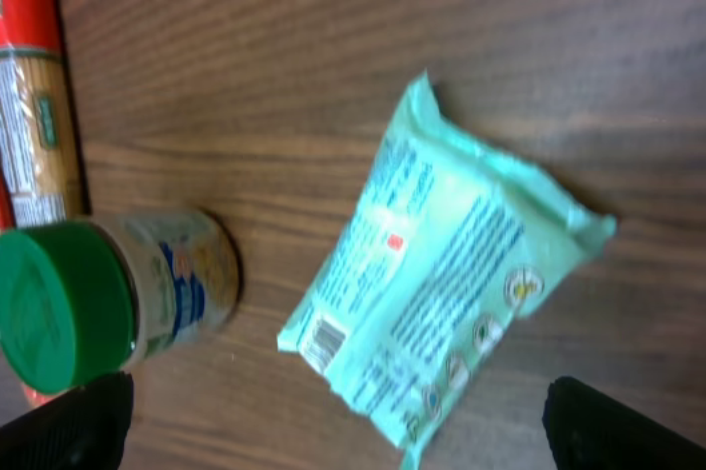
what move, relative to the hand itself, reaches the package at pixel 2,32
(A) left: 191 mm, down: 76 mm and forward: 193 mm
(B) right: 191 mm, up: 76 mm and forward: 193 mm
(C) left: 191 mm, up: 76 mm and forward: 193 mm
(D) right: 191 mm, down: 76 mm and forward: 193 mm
(C)
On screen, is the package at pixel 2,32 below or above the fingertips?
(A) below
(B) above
(B)
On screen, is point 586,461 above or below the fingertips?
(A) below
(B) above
(A)
